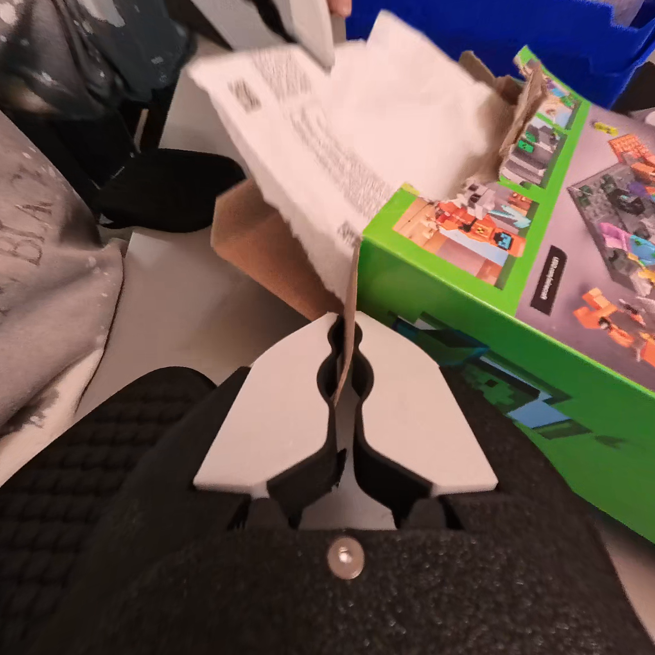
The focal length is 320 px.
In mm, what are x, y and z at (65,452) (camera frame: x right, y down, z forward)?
(-187, 90, 237)

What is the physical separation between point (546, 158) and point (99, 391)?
0.354 m

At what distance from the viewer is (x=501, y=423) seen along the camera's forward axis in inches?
2.92

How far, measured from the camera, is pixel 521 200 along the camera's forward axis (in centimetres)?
12.4

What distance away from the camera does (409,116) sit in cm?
16.9

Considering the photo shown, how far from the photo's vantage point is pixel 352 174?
0.145 metres

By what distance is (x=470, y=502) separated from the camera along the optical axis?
0.191 ft

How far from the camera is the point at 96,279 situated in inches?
12.64

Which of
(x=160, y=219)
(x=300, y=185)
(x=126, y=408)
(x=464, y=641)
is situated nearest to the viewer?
(x=464, y=641)

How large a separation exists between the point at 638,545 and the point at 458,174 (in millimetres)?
229

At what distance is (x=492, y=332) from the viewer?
10.9cm

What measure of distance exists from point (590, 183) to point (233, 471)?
6.85 inches

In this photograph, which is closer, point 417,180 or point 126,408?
point 417,180

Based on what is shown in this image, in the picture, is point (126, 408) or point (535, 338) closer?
point (535, 338)

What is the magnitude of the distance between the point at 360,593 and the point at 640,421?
114mm

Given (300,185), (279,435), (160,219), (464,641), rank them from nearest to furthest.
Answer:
(464,641) < (279,435) < (300,185) < (160,219)

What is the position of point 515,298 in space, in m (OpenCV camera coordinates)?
(0.065, -0.010, 0.104)

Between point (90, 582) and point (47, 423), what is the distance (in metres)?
0.284

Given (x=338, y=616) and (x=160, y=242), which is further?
(x=160, y=242)

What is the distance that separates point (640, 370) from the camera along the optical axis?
9.2cm

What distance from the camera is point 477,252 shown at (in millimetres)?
111

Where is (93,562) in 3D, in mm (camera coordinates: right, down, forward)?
(-39, 39, 54)

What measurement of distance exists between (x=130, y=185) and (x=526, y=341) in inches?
18.59
